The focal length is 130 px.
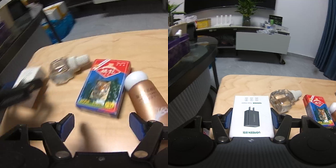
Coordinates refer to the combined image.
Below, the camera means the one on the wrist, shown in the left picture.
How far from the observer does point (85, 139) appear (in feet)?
0.549

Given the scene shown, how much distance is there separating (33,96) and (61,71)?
0.209 feet

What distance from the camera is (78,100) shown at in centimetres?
18.3

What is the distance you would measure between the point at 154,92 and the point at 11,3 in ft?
2.302

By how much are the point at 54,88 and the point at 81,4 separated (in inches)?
46.15

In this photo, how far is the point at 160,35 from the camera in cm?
22.4

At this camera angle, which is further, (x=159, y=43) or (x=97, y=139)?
(x=159, y=43)

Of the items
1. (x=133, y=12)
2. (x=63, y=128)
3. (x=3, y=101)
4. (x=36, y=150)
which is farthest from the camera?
(x=133, y=12)

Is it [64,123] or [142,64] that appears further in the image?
[142,64]

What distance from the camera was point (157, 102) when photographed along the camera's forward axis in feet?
0.431

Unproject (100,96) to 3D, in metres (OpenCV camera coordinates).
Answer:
(0.022, 0.017, 0.173)

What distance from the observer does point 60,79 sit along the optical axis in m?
0.232

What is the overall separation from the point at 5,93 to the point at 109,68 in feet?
0.494

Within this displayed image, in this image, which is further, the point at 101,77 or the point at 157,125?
the point at 101,77

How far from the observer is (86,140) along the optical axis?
0.166 meters

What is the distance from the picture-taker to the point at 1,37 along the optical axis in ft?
1.194

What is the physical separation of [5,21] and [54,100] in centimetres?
46.5

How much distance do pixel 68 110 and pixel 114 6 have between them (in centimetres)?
138.0

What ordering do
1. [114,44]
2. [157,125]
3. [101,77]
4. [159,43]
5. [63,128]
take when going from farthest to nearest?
1. [114,44]
2. [159,43]
3. [101,77]
4. [63,128]
5. [157,125]

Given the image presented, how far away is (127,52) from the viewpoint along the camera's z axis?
230 millimetres

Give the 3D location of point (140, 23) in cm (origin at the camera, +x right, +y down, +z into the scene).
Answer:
(43.7, -48.4, 91.4)

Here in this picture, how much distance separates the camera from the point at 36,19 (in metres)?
0.422

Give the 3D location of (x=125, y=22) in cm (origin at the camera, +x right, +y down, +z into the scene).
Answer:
(32.5, -50.2, 98.2)
